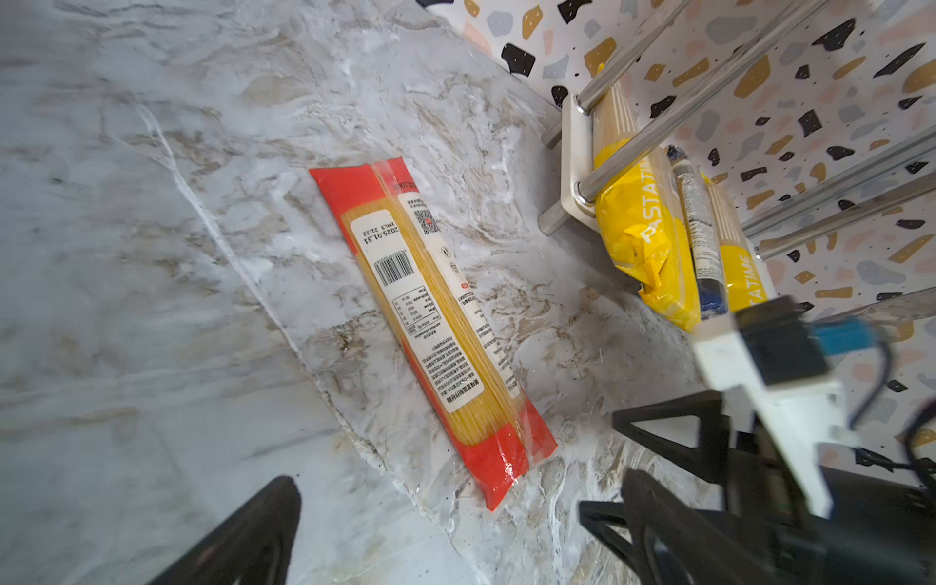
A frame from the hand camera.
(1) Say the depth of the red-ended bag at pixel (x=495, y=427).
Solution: roughly 254 millimeters
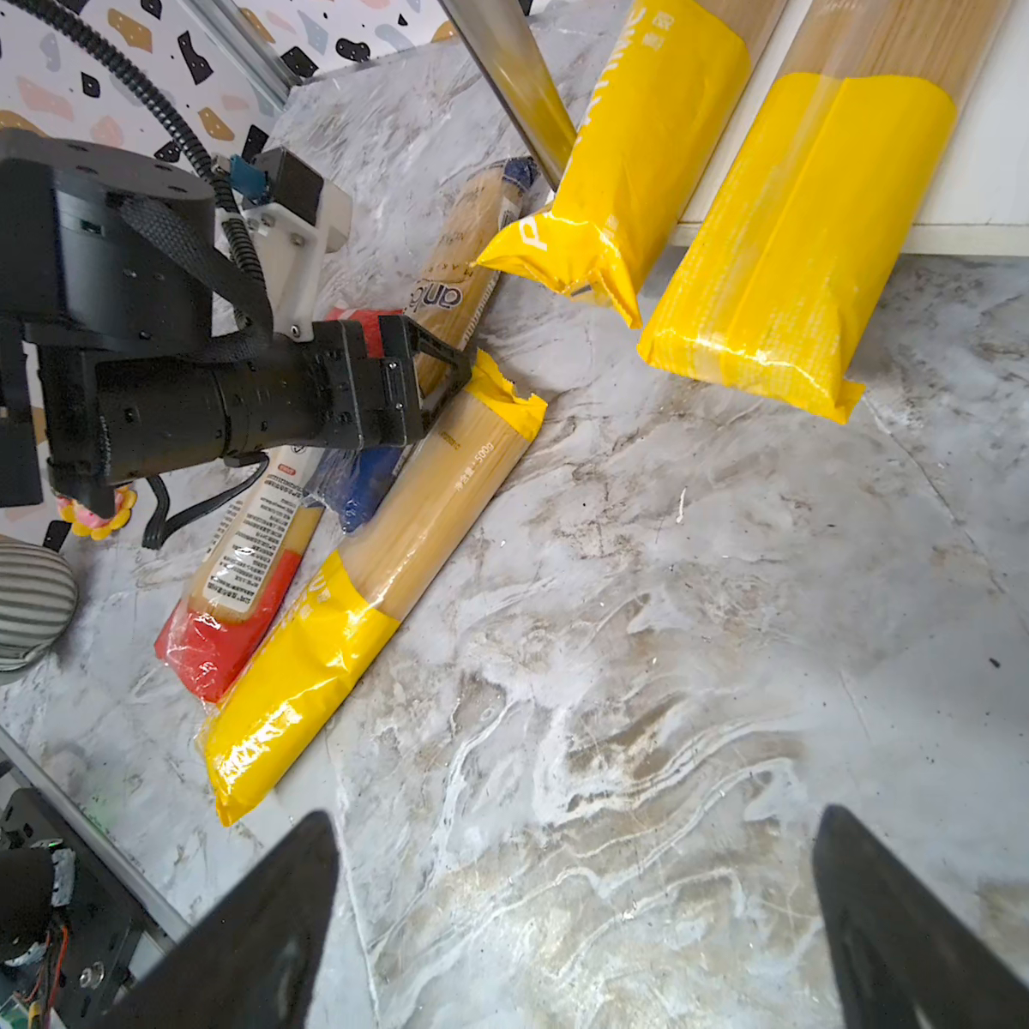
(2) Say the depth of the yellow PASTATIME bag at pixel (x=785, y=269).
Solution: roughly 222 millimeters
